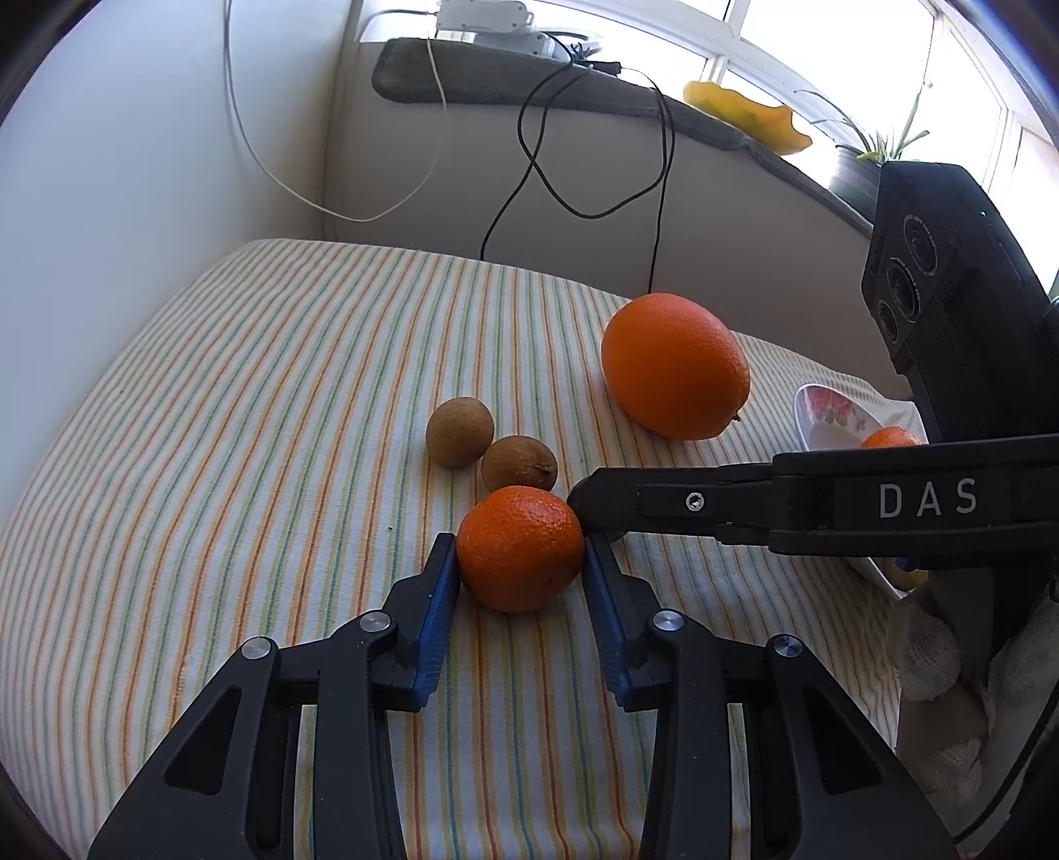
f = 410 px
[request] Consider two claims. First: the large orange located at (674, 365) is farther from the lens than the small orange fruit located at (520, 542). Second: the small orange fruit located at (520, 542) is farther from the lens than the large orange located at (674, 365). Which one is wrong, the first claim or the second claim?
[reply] the second claim
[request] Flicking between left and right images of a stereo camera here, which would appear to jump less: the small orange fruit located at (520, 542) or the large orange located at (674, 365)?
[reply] the large orange
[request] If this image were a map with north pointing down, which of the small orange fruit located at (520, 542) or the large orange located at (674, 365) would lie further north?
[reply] the small orange fruit
